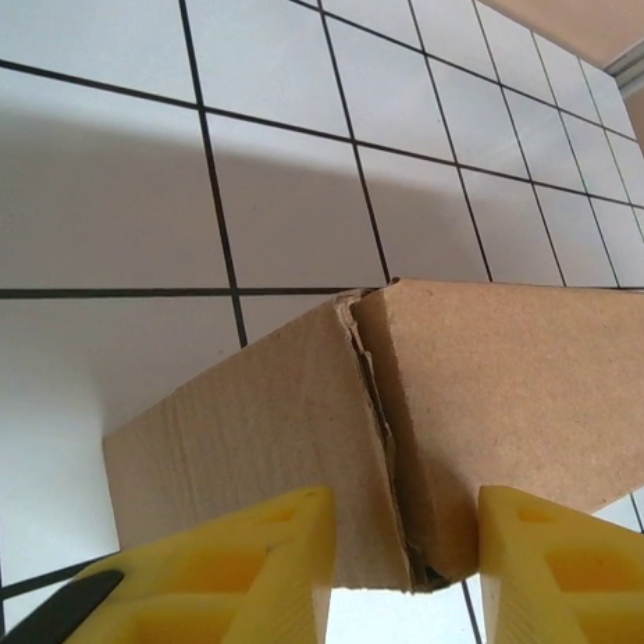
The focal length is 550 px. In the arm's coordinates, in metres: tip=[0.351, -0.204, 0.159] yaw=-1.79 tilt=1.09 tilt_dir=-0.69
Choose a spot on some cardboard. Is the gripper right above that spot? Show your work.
Cardboard: at (408, 394)
Spot straight below the gripper: (403, 513)
Offset right in the picture: about -0.006 m
Offset up in the picture: about 0.018 m
Picture right, in the arm's axes = (cos(yaw), sin(yaw)) = (cos(-1.79), sin(-1.79)) = (-0.217, -0.976)
Picture up, in the arm's axes = (-sin(yaw), cos(yaw)) = (0.976, -0.217)
Move = offset right * picture right + offset up * picture up = -0.006 * (-0.217, -0.976) + 0.018 * (0.976, -0.217) = (0.019, 0.002) m
Target = tip + move = (0.351, -0.204) + (0.019, 0.002) = (0.370, -0.202) m
Length of the move = sqrt(0.019^2 + 0.002^2) = 0.019 m
Lined up (within 0.02 m)? 0.019 < 0.02, so yes
